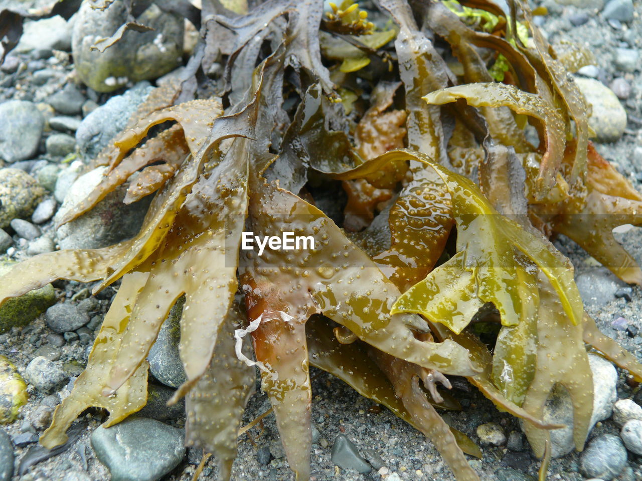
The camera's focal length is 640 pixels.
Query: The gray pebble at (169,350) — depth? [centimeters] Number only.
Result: 29.0
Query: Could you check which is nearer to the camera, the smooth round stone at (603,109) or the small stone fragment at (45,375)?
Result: small stone fragment
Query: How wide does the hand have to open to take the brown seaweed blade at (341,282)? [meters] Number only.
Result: 0.035
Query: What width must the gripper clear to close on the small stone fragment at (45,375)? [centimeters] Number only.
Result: 1.4
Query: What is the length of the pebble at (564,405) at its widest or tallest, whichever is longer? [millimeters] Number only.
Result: 47
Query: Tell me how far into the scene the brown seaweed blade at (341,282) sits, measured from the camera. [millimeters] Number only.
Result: 268
